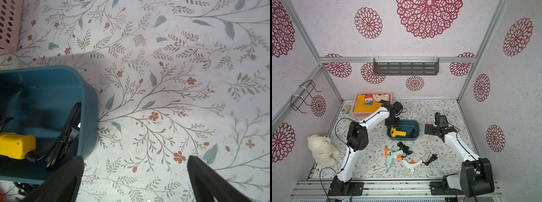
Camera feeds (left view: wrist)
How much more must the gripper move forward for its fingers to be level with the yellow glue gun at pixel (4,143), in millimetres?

Still 75 millimetres.

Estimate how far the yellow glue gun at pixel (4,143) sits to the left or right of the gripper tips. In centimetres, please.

Looks like 22 centimetres left.

